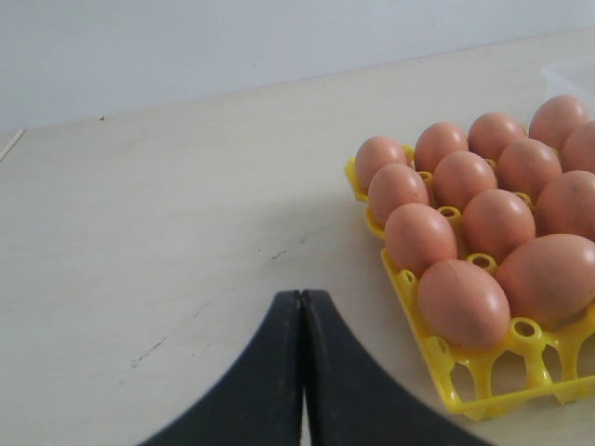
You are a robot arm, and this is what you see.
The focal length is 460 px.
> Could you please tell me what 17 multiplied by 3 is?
It is 51
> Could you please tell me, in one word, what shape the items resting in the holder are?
Oval
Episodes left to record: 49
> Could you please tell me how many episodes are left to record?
49 episodes
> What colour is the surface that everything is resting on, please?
White or pale grey
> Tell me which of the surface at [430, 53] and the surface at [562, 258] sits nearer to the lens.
Comparing how far the surface at [430, 53] and the surface at [562, 258] are from the camera, the nearer is the surface at [562, 258].
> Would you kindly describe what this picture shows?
A dark gripper points towards a pale tabletop, with a yellow holder full of brownish-pink eggs on the right.
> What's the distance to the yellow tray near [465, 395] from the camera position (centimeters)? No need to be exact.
Along the camera's viewing axis, the yellow tray near [465, 395] is 25 cm out.
